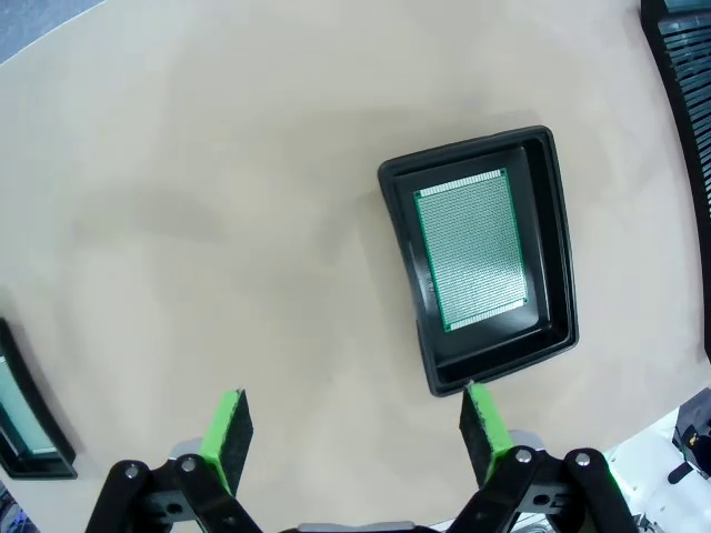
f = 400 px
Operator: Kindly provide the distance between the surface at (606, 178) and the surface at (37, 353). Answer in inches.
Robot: 22.1 inches
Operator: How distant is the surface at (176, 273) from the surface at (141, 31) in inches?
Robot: 7.8 inches
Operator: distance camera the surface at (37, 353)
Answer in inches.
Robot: 11.4 inches
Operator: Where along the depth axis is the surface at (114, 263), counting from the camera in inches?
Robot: 11.2 inches
